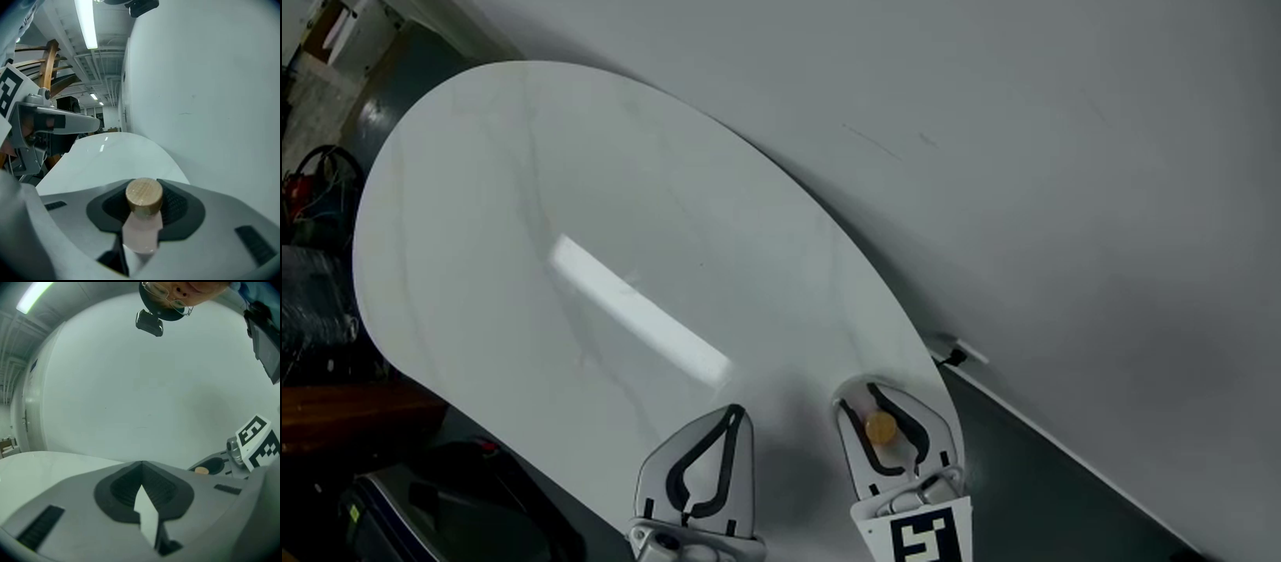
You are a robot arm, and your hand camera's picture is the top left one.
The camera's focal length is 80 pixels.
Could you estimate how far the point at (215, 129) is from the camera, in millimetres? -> 132 mm
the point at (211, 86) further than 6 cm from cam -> yes
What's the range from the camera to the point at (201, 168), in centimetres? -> 16.8 cm
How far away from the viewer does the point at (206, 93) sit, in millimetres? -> 141 mm
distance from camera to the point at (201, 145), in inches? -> 6.8 in
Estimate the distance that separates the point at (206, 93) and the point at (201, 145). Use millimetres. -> 127 mm
